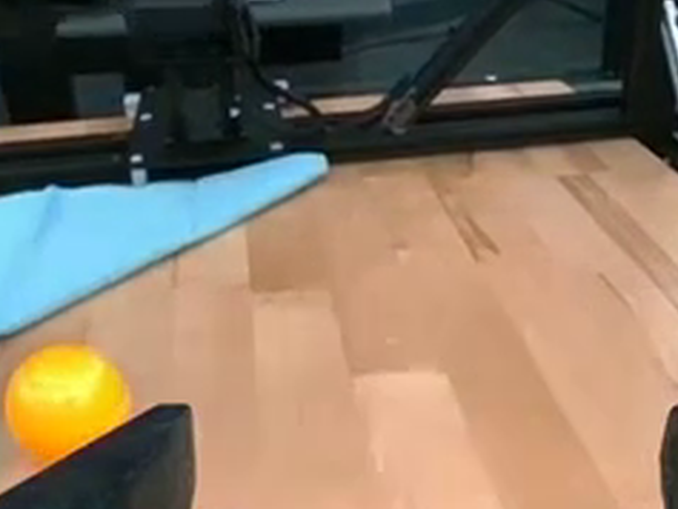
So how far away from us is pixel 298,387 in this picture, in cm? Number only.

47

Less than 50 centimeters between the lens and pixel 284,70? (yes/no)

no

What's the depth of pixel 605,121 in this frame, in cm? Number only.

78

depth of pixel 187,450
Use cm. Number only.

10

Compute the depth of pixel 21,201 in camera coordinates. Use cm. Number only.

70

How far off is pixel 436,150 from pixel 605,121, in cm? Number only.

15

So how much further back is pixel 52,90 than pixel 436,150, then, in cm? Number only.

28

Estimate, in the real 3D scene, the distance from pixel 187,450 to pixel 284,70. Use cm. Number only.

94

